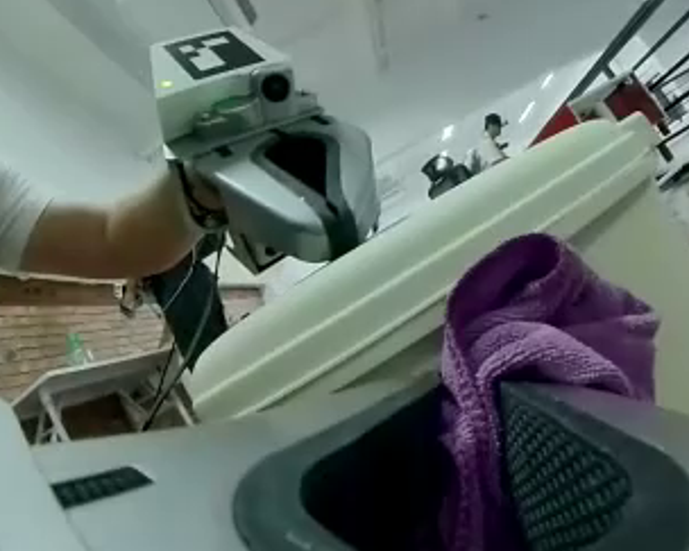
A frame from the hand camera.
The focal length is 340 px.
[request] What's the depth to pixel (327, 5) in m? Roughly is fine.
[reply] 3.3
[request] Is pixel (166, 48) nearer than 0.11 m to the camera or not? Return a boolean.
[reply] False
[request] How far back from the lens is pixel (517, 295) in m? Roughly is fine.
[reply] 0.1
[request] Depth-wise, how much farther is pixel (515, 30) than pixel (318, 300) in m? Roughly is fine.
[reply] 3.7
[request] For this image, determine the depth of pixel (429, 57). (Unit: m) Roughly is fine.
[reply] 4.3
[request] How far apart, point to point, are pixel (517, 35) and pixel (517, 295) in m? Roughly is fine.
[reply] 5.7
[request] Estimate depth: pixel (517, 35). (Unit: m) Roughly is fine.
[reply] 3.8
